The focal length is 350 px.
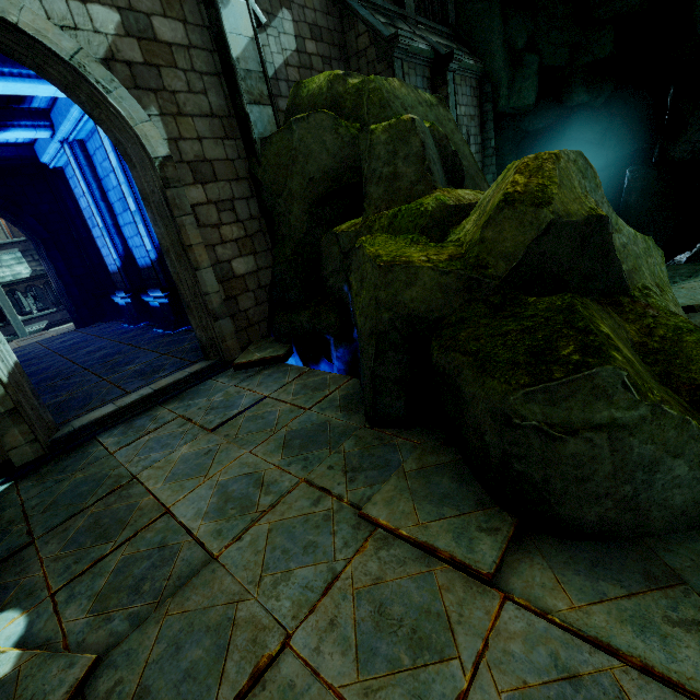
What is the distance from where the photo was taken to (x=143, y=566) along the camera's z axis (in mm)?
2807

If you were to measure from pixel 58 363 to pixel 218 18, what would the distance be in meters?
8.59

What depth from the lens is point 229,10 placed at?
575 centimetres

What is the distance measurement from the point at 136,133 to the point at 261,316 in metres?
3.48

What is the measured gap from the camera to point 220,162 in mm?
6223

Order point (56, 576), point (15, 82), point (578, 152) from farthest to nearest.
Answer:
point (15, 82) > point (578, 152) > point (56, 576)

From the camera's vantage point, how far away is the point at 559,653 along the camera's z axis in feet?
5.80

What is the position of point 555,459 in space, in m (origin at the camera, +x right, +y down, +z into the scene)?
(1.24, 0.67, 2.12)

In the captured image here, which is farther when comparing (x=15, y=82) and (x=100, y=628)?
(x=15, y=82)

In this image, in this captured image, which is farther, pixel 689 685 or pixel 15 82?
pixel 15 82

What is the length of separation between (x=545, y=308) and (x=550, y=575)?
1.79m

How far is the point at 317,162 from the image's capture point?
5957 millimetres

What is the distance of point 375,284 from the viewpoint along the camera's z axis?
3.61 meters

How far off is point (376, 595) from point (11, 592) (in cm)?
302

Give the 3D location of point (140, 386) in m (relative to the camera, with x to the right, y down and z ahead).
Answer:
(-3.68, 0.64, 6.15)

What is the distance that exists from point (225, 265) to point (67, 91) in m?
3.02

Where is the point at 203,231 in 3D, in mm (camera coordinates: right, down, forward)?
(-2552, -2074, 6117)

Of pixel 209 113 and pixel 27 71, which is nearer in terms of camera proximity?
pixel 209 113

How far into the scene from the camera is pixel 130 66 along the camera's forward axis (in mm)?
5098

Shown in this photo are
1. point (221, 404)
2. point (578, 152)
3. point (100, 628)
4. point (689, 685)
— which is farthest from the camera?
point (221, 404)

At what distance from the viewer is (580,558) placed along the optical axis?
2152mm

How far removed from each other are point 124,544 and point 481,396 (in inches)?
129

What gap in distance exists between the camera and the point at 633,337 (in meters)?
2.95
